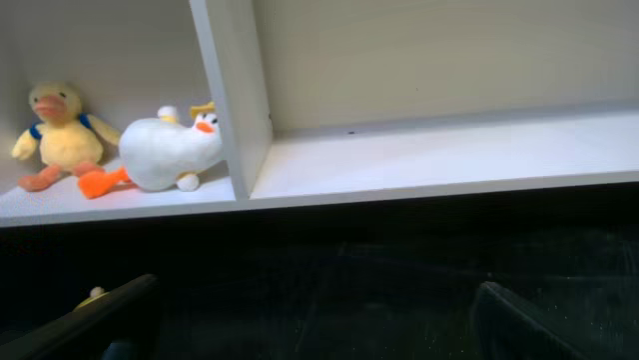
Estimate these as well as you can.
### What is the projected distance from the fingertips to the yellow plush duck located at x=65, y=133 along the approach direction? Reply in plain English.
In the gripper's forward direction, the gap from the tips to the yellow plush duck located at x=65, y=133 measures 30 cm.

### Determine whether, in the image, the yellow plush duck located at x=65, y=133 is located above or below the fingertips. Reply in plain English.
The yellow plush duck located at x=65, y=133 appears above the fingertips in the image.

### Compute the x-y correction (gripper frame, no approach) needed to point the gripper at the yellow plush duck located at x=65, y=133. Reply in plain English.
The sideways and vertical offset from the gripper's axis to the yellow plush duck located at x=65, y=133 is 32 cm to the left and 6 cm down.

